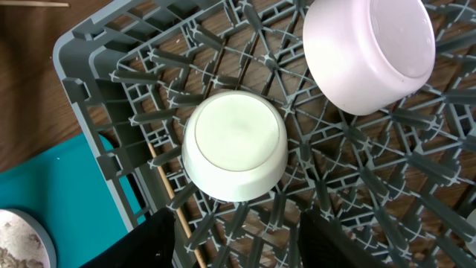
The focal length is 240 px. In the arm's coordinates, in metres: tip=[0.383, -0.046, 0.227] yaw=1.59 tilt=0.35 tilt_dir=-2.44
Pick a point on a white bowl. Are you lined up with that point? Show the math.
White bowl: pixel (235, 140)
Going straight down, the gripper lands at: (268, 148)
Error right in the image ≈ -0.032 m
Error up in the image ≈ 0.007 m
Image right, in the arm's axes = (cos(yaw), sin(yaw)) = (cos(1.59), sin(1.59)) = (-0.019, 1.000)
Image up, in the arm's axes = (-sin(yaw), cos(yaw)) = (-1.000, -0.019)
Move = error right · image right + error up · image up = -0.032 · (-0.019, 1.000) + 0.007 · (-1.000, -0.019) = (-0.006, -0.032) m
Goal = tip + move = (0.383, -0.046) + (-0.006, -0.032) = (0.377, -0.078) m
Length of the move = √((-0.006)² + (-0.032)²) = 0.033 m
Lined up (within 0.02 m)? 0.033 ≥ 0.02, so no
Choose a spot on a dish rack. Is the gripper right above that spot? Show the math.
Dish rack: pixel (139, 41)
Going straight down, the gripper lands at: (268, 148)
Error right in the image ≈ -0.182 m
Error up in the image ≈ 0.119 m
Image right, in the arm's axes = (cos(yaw), sin(yaw)) = (cos(1.59), sin(1.59)) = (-0.019, 1.000)
Image up, in the arm's axes = (-sin(yaw), cos(yaw)) = (-1.000, -0.019)
Move = error right · image right + error up · image up = -0.182 · (-0.019, 1.000) + 0.119 · (-1.000, -0.019) = (-0.116, -0.184) m
Goal = tip + move = (0.383, -0.046) + (-0.116, -0.184) = (0.267, -0.230) m
Length of the move = √((-0.116)² + (-0.184)²) = 0.218 m
Lined up (within 0.02 m)? 0.218 ≥ 0.02, so no
